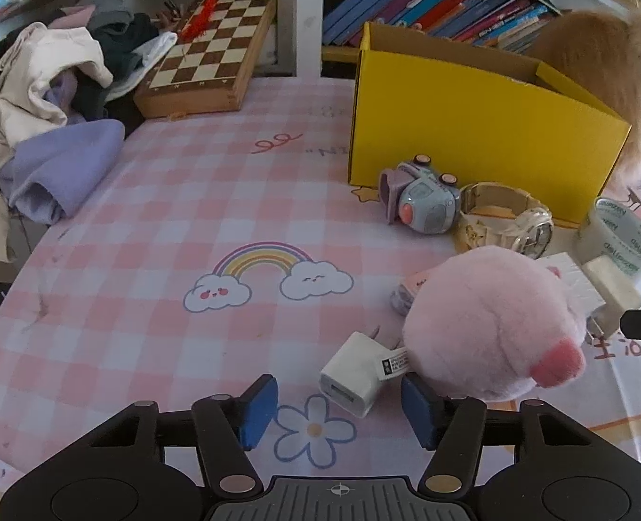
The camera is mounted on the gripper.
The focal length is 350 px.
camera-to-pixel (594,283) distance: 7.6 in.
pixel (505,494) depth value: 1.9 in.
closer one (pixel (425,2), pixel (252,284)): Pixel (252,284).
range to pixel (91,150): 11.1 in.
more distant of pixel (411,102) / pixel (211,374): Pixel (411,102).
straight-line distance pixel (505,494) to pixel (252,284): 7.4 in.
